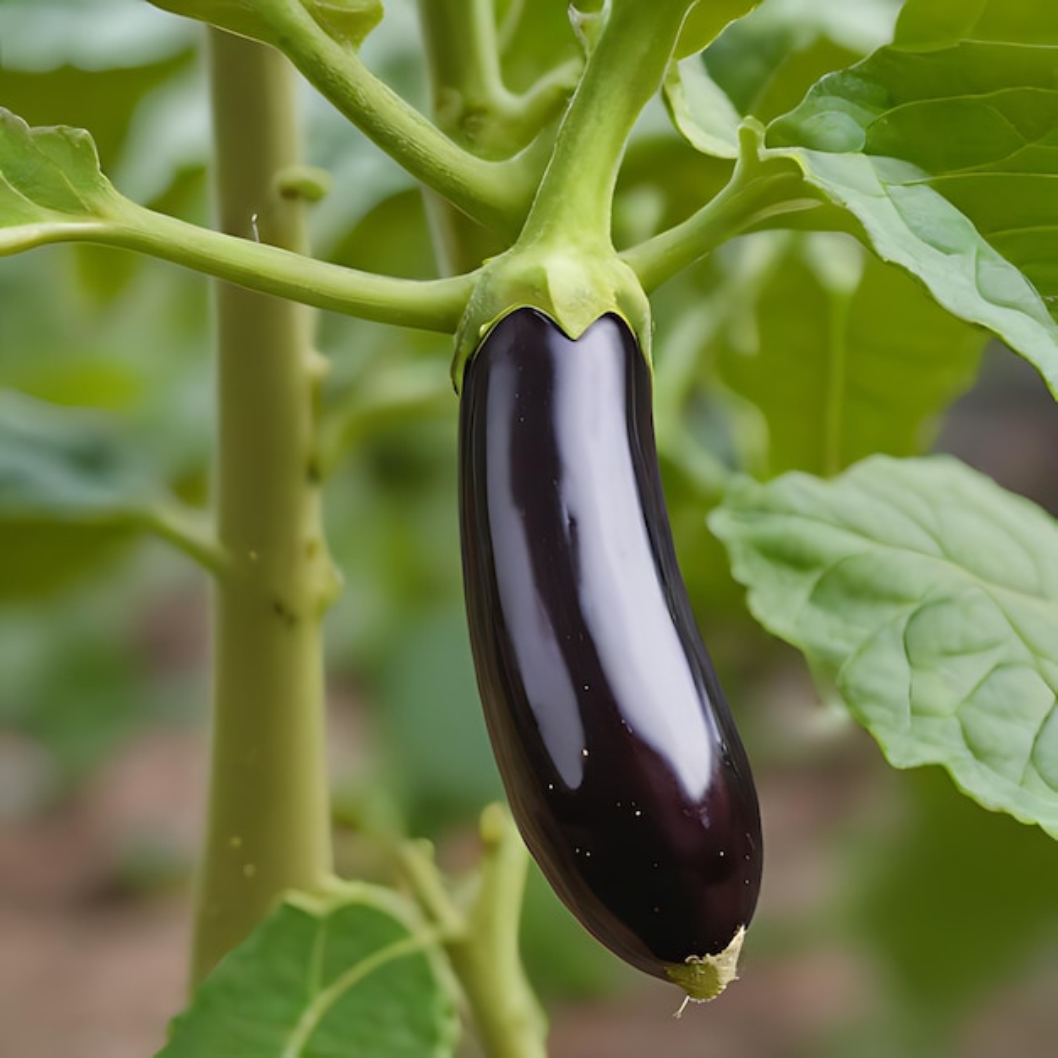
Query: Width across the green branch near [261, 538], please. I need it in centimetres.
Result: 2.7cm.
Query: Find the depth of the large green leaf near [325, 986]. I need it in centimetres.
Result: 60.0cm.
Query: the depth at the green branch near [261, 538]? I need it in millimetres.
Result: 610mm.
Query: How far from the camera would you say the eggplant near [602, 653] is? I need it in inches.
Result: 16.6in.
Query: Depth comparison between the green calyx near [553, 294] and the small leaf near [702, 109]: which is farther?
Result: The small leaf.
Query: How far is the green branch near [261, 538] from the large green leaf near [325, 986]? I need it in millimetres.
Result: 121mm.
